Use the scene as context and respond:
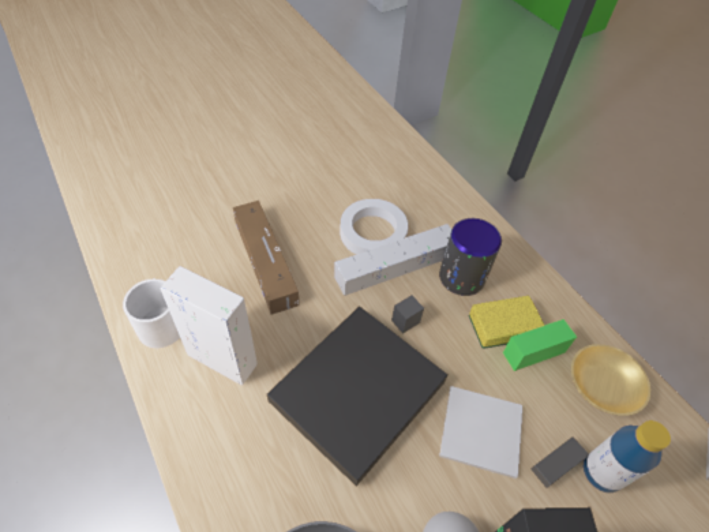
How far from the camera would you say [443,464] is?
71.9cm

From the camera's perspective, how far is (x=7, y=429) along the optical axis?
131.0 centimetres

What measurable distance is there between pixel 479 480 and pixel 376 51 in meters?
2.022

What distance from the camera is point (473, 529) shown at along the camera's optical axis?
62.2 centimetres

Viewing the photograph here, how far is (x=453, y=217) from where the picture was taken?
97.0 centimetres

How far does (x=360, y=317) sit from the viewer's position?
807 mm

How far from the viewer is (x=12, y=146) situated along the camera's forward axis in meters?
1.890

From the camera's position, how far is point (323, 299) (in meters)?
0.856

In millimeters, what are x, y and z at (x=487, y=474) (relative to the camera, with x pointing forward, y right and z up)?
(715, 168, -263)

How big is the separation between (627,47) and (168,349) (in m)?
2.454

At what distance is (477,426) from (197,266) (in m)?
0.489

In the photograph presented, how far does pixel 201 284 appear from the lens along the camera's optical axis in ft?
2.136

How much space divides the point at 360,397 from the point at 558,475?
26.0cm

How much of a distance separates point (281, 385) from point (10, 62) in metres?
2.221

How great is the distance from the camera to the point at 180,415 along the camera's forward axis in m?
0.735

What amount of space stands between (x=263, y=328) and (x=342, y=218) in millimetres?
233

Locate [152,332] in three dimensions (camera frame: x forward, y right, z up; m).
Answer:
(0.753, -0.282, -0.092)

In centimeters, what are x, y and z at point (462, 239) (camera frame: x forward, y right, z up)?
(79.8, 15.6, 3.9)
